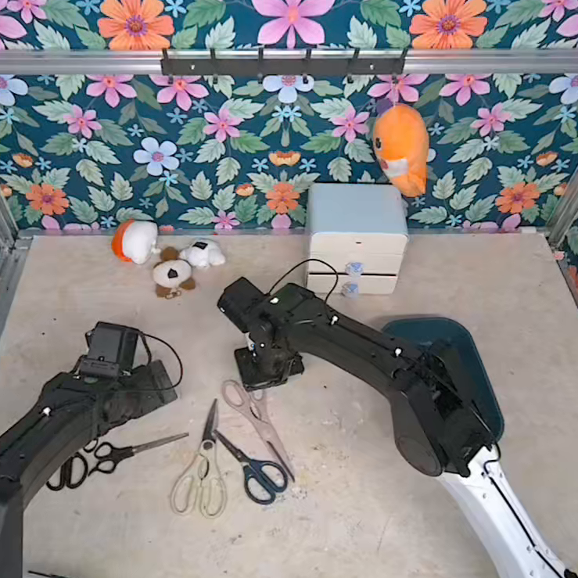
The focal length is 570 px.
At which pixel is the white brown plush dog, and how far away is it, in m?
(172, 274), 1.113 m
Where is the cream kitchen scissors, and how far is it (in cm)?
(202, 489), 87.8 cm
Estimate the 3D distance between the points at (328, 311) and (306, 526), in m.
0.35
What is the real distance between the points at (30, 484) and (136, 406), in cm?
29.9
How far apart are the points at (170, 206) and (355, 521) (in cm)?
71.3
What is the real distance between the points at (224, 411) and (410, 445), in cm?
40.3
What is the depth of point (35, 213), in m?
1.24
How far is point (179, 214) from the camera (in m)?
1.24
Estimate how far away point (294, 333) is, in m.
0.74
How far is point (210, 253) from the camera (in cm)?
114.8
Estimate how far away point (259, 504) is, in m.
0.87
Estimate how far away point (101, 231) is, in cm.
126.4
